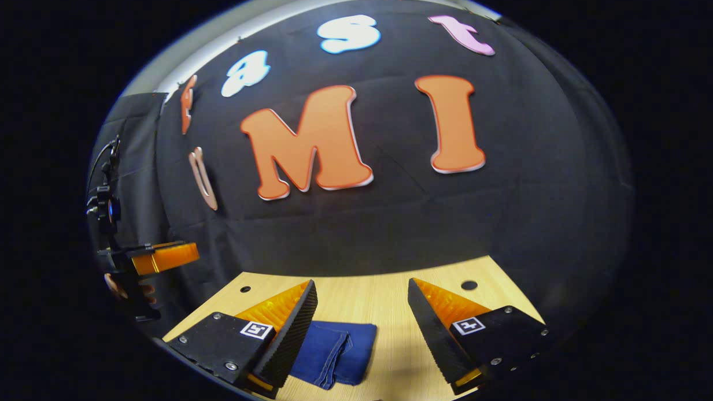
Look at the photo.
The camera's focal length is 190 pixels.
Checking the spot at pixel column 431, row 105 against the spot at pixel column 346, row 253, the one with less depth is the spot at pixel column 431, row 105.
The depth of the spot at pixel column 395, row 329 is 35 centimetres.
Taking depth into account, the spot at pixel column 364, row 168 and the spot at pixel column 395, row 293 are 44 centimetres apart.
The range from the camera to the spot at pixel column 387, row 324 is 37 centimetres.
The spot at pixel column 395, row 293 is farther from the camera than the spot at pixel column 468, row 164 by 7 centimetres.
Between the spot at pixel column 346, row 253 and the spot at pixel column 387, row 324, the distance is 30 centimetres.
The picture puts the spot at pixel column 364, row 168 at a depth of 47 centimetres.
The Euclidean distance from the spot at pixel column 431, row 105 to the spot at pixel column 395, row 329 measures 65 centimetres.
